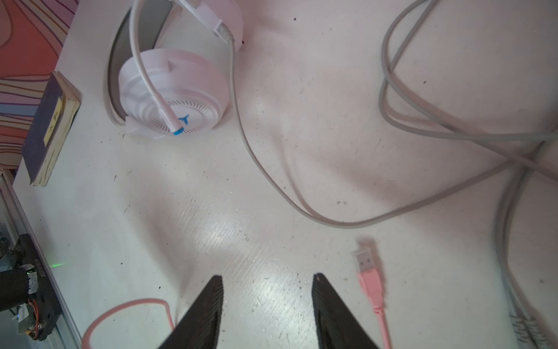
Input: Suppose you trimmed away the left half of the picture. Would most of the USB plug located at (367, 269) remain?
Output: yes
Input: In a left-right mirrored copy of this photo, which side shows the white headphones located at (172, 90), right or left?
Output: right
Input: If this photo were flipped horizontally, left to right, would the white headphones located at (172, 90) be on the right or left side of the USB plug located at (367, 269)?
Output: right
